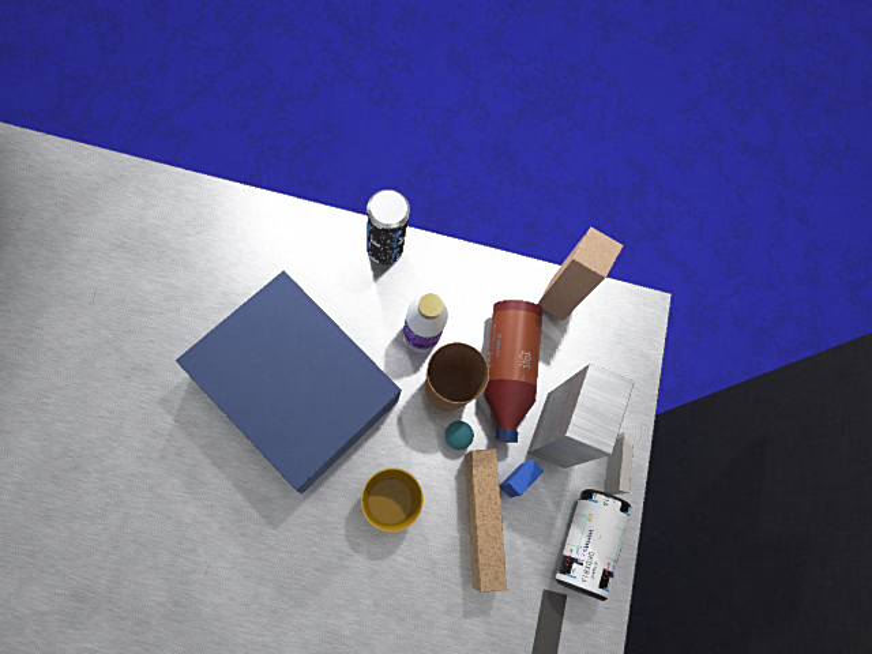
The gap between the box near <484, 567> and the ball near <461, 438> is 6 millimeters.
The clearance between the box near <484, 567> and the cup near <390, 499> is 63 millimeters.
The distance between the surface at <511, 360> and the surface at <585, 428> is 164 millimeters.
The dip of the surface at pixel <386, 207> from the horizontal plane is 0°.
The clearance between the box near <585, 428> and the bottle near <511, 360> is 18 millimeters.
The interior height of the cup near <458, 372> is 103 millimeters.
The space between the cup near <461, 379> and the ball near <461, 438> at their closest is 15 millimeters.
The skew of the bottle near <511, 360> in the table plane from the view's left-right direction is 83°.
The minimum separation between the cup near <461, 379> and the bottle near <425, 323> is 21 millimeters.
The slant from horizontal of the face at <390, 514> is 0°.
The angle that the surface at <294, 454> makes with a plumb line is 90°.
